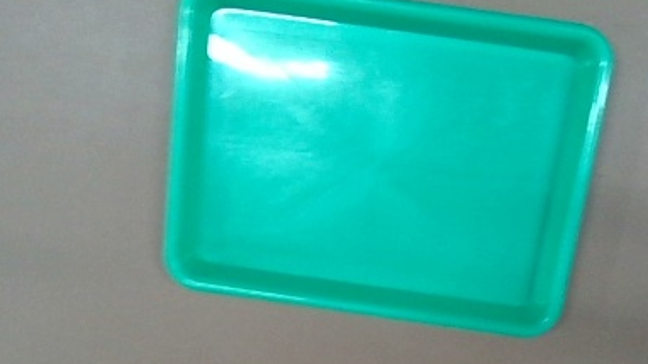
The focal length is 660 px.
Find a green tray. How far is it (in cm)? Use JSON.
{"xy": [384, 154], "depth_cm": 54.8}
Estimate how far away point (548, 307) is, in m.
0.552
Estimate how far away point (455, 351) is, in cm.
59.0
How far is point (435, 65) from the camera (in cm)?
52.9
